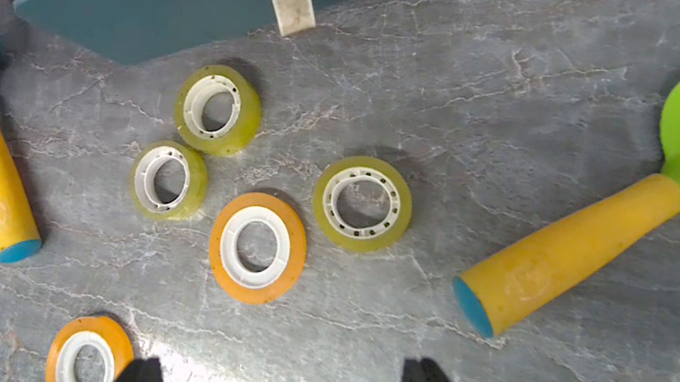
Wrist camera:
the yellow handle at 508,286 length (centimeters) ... 10.5
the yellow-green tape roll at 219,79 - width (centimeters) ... 5.1
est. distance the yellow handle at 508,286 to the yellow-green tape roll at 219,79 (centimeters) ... 17.3
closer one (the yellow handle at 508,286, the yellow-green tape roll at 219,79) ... yellow handle
